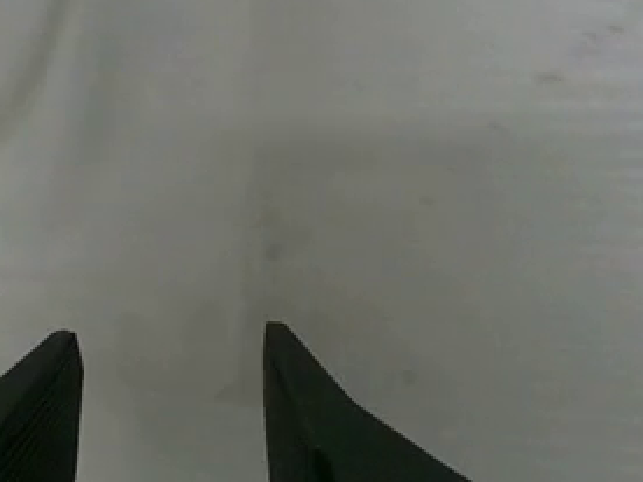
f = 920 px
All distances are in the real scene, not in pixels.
Q: distance between the point at column 632, row 254 and the point at column 611, row 443? Round it. Tell me briefly.
Best guess: 0.03 m.
camera to the point at column 315, row 203 distance pls
Round it. Tell me briefly.
About 0.17 m from the camera.
The point at column 632, row 254: more than 0.3 m from the lens or not? Answer yes or no.
No
Say the depth of the point at column 17, row 224. Round it. Tell me briefly.
That's 0.18 m.
From this vantage point, how far off is the point at column 257, row 175? Round it. Tell me briefly.
About 0.17 m from the camera.
Q: distance between the point at column 315, row 203 and the point at column 557, row 254? Round it. Tell me briefly.
The distance is about 0.04 m.
From the point at column 17, row 224, how far is the point at column 189, row 87? Round it. Tell me briefly.
Approximately 0.05 m.
From the camera, how far is the point at column 557, row 254? Round it. Tell me briefly.
Around 0.16 m.
